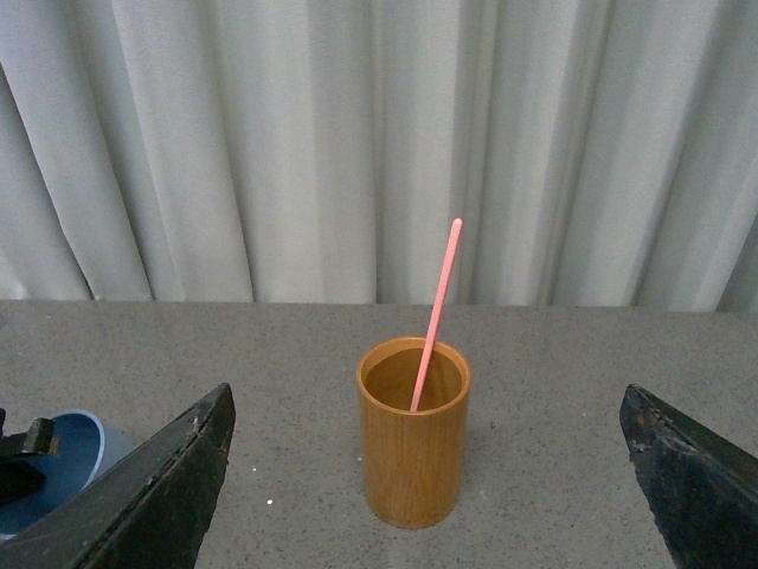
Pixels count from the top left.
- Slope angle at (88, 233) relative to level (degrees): 82
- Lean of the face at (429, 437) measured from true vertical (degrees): 1
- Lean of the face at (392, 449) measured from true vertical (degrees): 0
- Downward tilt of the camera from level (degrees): 30
